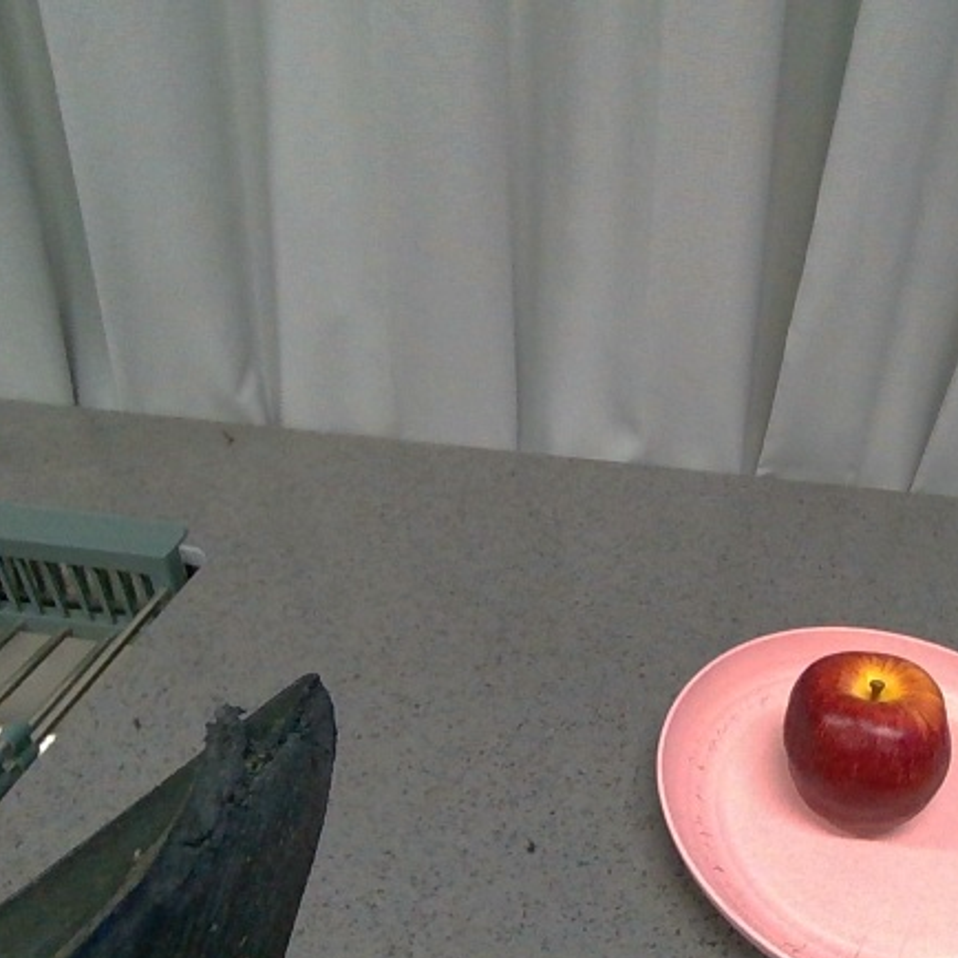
Operator here: in the gripper camera, should I jog up or down to aim at the apple? down
Relative to my fingertips, how far to the side is the apple (centimetres)? Round it. Leave out the unit. Count right as positive. +10
I'd like the distance from the camera to the apple. I need it in centimetres. Round it. Leave out the unit. 39
